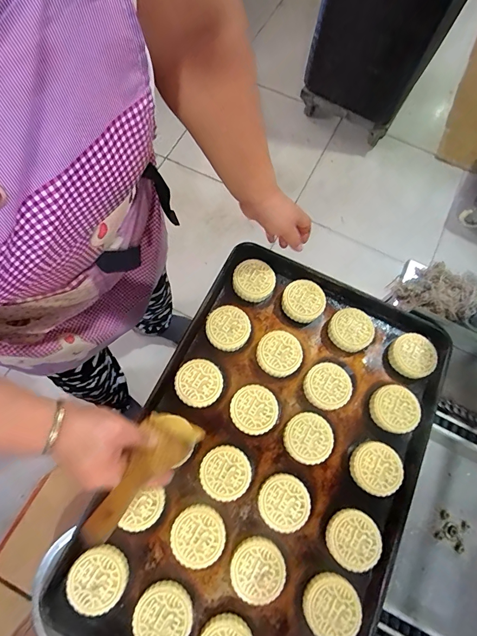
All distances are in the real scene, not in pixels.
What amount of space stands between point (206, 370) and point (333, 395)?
0.650 feet

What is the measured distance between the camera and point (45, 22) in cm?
18.1

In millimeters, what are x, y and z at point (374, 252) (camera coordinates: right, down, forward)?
(529, -254, 1403)

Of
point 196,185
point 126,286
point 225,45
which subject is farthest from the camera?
point 196,185

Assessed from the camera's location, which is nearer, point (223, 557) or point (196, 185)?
point (223, 557)

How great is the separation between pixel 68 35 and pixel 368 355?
0.56m

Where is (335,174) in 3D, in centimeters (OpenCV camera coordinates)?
(42.7, -63.4, 158.8)

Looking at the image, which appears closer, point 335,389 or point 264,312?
point 335,389

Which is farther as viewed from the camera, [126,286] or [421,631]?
[126,286]

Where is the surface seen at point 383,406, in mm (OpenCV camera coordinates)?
(223, 135, 553)

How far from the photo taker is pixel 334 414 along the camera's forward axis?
566mm

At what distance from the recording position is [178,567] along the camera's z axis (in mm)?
487

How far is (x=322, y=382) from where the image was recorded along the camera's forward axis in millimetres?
557

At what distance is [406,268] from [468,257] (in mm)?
1010

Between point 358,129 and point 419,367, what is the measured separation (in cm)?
132.0

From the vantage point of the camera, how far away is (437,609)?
512 mm

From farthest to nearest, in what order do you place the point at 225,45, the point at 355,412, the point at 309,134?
the point at 309,134 > the point at 355,412 > the point at 225,45

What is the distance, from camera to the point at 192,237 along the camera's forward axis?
1.44m

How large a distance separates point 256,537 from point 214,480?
0.306 feet

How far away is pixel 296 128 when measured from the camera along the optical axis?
1.68m

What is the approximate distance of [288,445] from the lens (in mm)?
532

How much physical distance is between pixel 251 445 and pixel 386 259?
108.5 centimetres

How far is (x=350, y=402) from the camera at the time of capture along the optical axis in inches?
22.63
